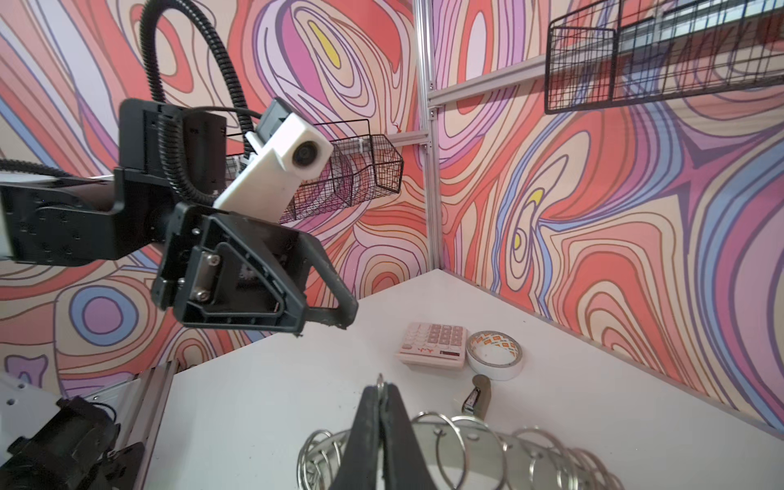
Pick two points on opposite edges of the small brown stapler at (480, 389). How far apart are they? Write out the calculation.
Real size ~ 5.7 cm
Opposite edges: (472, 414), (485, 376)
Size in the image = sqrt((485 - 472)**2 + (414 - 376)**2) = 40 px
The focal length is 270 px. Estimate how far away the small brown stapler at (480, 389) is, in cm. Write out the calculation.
Depth = focal length * real size / size in the image = 270 * 5.7 / 40 = 38.5 cm
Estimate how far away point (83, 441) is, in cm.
29.4
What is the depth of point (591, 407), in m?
0.388
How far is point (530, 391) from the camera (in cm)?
42.3
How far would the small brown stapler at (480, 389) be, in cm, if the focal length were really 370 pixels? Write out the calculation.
Depth = focal length * real size / size in the image = 370 * 5.7 / 40 = 52.7 cm
